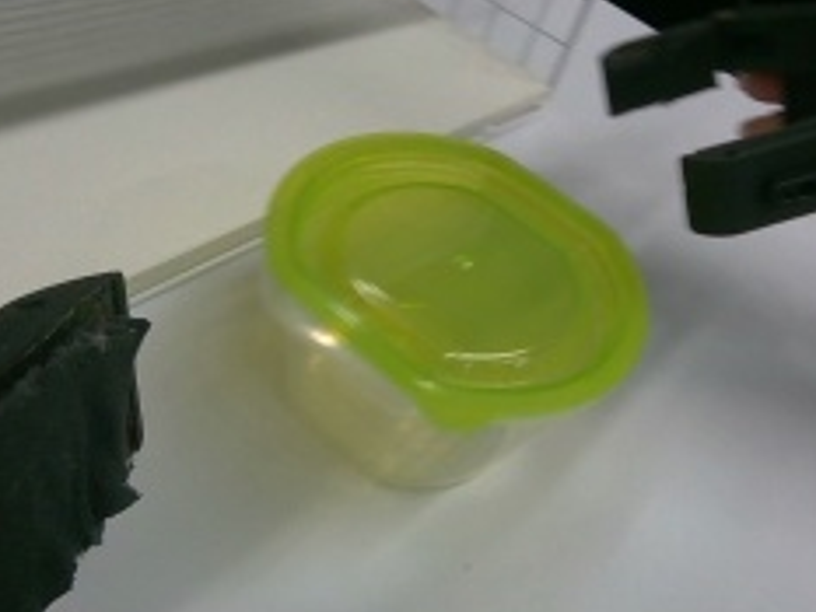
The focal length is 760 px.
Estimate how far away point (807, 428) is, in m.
0.291
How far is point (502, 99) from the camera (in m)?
0.373
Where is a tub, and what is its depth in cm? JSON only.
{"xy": [450, 295], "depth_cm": 19.8}
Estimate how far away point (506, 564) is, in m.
0.211
